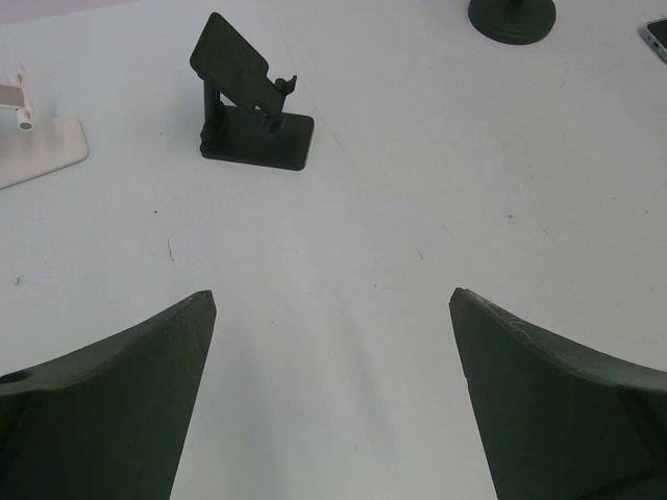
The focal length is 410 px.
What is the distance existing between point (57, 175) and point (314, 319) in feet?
1.022

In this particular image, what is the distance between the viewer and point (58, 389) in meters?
0.074

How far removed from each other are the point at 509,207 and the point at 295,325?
0.805ft

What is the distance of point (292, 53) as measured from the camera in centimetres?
50.5

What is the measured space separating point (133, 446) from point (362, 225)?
1.063ft

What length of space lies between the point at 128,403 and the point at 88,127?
0.459 metres

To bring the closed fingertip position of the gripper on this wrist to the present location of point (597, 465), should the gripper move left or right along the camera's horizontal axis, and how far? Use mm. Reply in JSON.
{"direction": "right", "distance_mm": 44}

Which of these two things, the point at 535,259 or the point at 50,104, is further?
the point at 50,104

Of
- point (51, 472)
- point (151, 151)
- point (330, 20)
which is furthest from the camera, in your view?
point (330, 20)

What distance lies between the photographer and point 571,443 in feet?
0.236

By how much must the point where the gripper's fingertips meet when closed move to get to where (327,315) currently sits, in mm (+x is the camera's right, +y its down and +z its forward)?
(-6, 37, 214)

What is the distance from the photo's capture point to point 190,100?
1.539 feet

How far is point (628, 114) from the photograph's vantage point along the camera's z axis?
470 mm

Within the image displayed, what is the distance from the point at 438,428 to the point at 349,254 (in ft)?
0.551

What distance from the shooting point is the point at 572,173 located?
0.434m

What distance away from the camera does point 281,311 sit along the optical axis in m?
0.363

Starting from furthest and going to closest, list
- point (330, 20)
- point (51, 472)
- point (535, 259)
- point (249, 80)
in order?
point (330, 20), point (535, 259), point (249, 80), point (51, 472)

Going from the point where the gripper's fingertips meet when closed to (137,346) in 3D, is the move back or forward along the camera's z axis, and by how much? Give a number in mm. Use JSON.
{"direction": "back", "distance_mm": 48}

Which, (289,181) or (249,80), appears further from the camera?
(289,181)

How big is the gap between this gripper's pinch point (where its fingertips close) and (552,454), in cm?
8.6

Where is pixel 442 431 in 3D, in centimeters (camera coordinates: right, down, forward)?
(8.4, 14.3, 32.4)

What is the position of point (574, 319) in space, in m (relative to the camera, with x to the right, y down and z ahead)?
(0.215, 0.060, 0.365)

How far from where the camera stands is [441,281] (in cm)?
37.8

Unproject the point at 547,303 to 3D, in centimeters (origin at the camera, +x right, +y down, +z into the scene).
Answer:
(19.3, 4.6, 37.1)

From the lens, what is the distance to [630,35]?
0.528 m

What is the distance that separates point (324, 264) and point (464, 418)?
0.583 feet

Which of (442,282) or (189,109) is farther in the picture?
(189,109)
